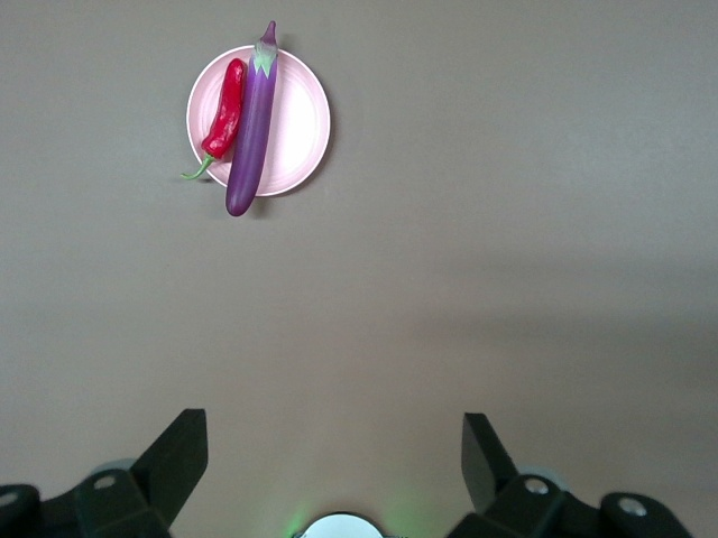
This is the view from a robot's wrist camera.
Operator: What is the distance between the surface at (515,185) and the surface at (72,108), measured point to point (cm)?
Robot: 64.6 cm
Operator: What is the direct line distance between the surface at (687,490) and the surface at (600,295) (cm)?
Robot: 35.2 cm
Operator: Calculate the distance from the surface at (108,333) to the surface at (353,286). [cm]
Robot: 39.5 cm
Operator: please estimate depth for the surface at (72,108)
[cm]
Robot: 62.2 cm
